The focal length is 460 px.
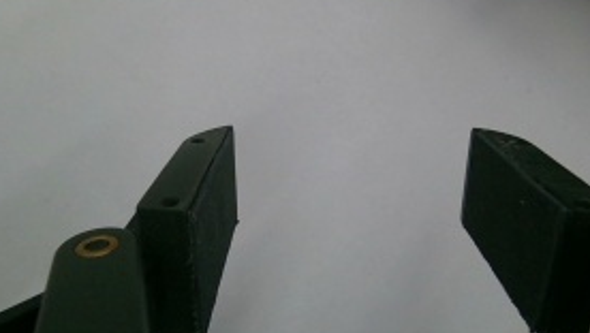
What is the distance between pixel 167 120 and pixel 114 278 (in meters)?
0.11

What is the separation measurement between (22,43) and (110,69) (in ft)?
0.10

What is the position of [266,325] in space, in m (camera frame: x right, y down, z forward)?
(-0.009, 0.050, 0.147)

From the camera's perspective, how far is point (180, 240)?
0.07 m

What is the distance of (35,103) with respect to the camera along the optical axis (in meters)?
0.16

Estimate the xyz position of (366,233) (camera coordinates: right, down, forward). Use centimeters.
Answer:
(2.6, 2.5, 16.9)

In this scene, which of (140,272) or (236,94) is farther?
(236,94)

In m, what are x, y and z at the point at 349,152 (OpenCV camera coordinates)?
(0.022, -0.006, 0.182)

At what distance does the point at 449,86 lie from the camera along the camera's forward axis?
0.21 meters

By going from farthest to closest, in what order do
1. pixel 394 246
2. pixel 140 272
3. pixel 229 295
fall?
pixel 394 246, pixel 229 295, pixel 140 272

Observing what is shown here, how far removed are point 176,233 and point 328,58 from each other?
143 mm

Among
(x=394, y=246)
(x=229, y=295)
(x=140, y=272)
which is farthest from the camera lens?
(x=394, y=246)

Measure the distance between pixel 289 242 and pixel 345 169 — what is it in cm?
3.7

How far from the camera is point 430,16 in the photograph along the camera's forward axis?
0.751ft

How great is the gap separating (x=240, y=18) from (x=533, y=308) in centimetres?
15.7

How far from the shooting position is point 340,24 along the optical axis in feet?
0.69

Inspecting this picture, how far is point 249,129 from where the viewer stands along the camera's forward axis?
0.570 ft

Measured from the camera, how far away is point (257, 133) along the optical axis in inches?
6.85

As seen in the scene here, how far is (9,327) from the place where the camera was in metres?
0.07

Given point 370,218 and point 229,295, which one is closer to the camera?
point 229,295

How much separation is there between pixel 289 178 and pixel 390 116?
0.181ft

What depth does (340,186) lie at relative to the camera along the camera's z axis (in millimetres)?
175

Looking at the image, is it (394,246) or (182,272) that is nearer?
(182,272)
